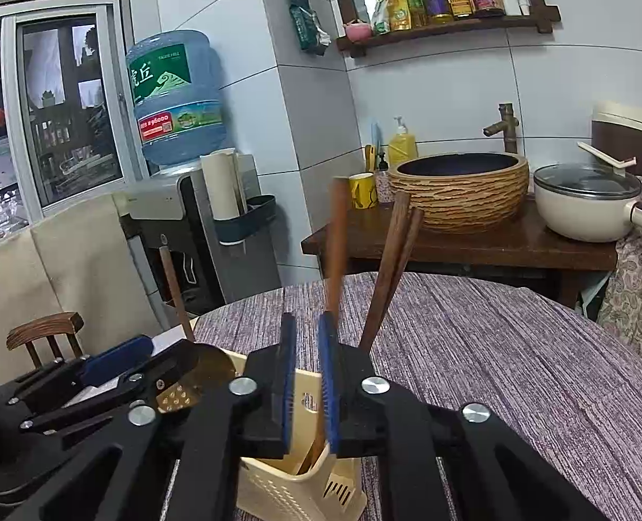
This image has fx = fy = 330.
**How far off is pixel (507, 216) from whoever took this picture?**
67.3cm

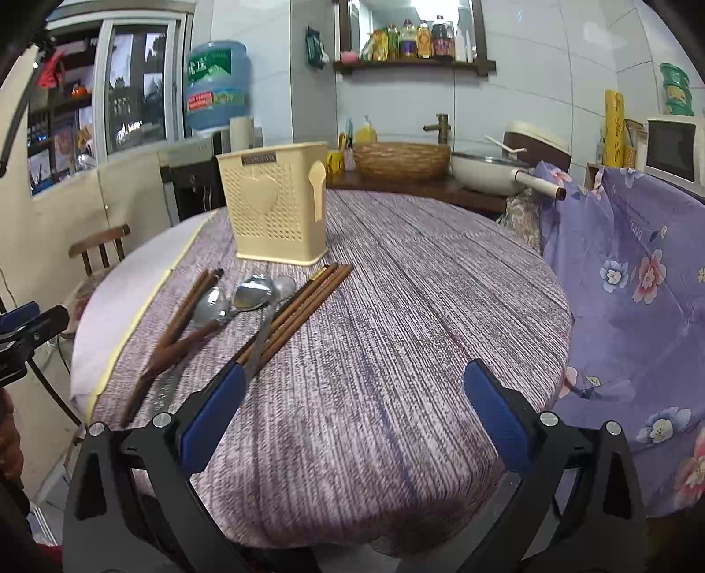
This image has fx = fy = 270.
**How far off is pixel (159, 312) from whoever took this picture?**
25.9cm

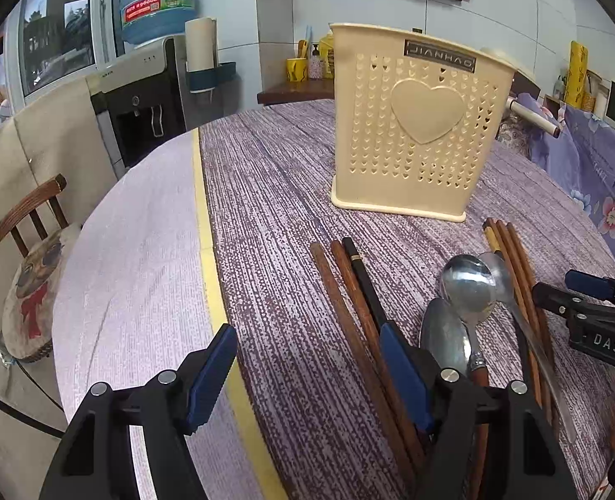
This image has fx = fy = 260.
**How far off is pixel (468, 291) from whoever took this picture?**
13.6cm

